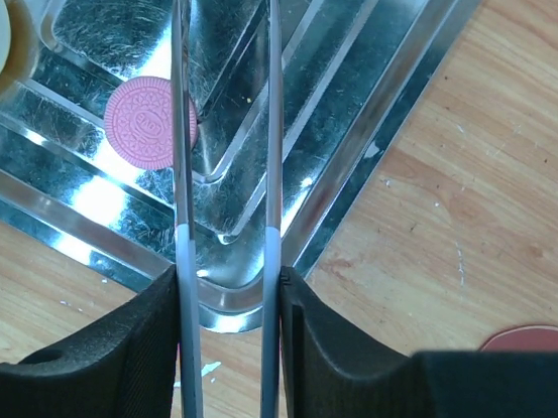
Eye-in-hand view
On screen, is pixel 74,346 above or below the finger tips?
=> Pixel 74,346 appears below the finger tips in the image.
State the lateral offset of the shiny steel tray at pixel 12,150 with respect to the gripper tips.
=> 11.5 centimeters to the left.
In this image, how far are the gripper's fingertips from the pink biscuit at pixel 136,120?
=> The fingertips are 10.3 centimeters from the pink biscuit at pixel 136,120.
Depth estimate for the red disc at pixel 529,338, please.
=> It's 24.7 centimeters away.
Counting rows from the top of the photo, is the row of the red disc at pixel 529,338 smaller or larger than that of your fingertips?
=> The row number is larger for the red disc at pixel 529,338.
